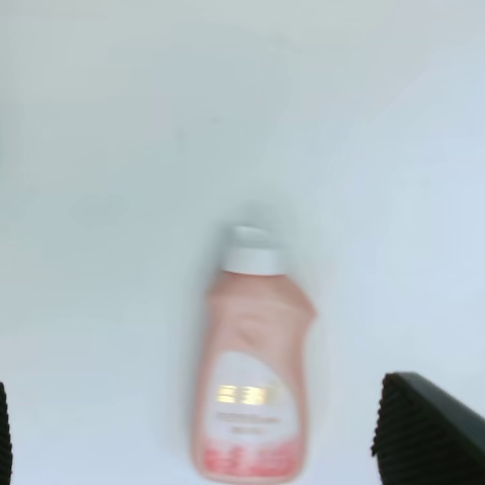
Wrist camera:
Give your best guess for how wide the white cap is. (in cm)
2.4
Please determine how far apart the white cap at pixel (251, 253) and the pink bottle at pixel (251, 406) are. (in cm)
6.7
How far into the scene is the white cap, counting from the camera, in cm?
27.6
